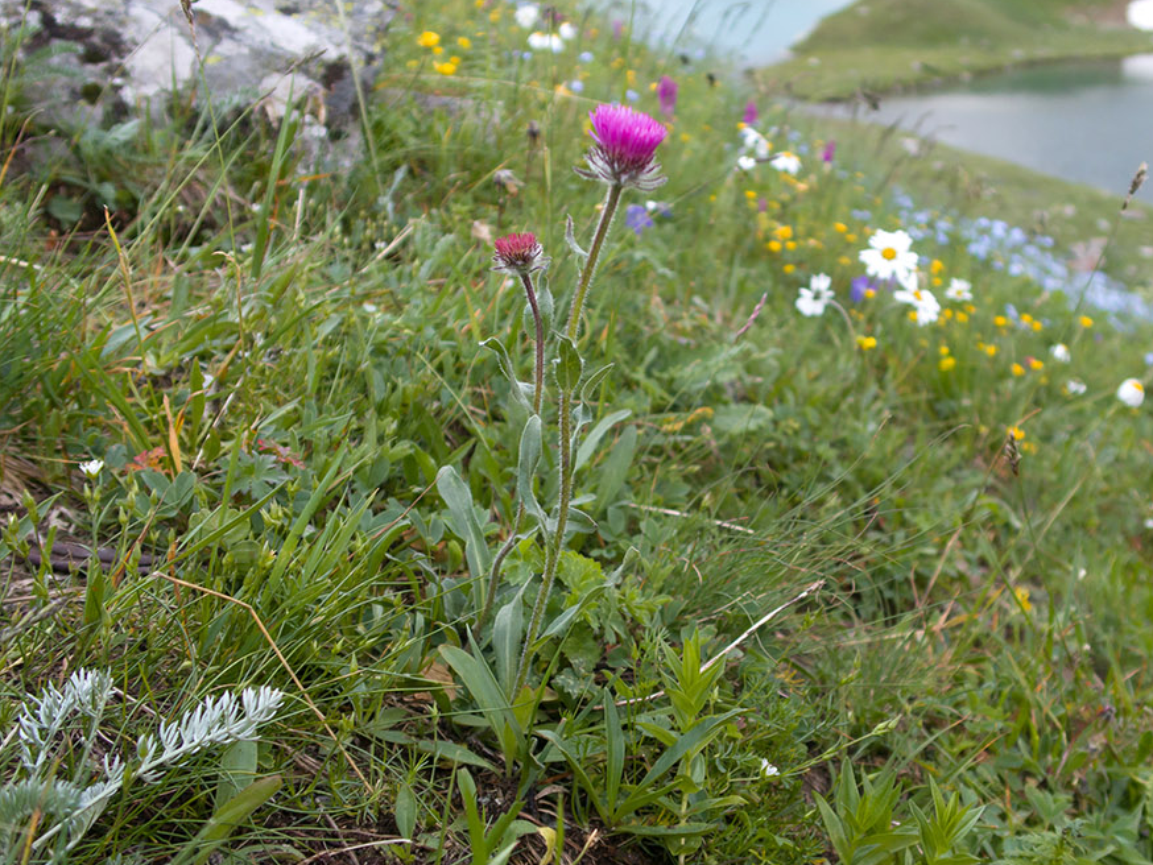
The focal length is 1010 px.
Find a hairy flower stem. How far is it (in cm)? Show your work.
Location: (567, 433)
Edges: (524, 681), (616, 182)
Size in the image = √((616 − 524)² + (681 − 182)²) = 507 px
True size ≈ 22.0 cm
Distance = focal length × true size ÷ size in the image = 1010 × 22.0 ÷ 507 = 43.8 cm
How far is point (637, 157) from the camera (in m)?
0.417
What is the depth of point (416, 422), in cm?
59.9
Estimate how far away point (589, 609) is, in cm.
49.3
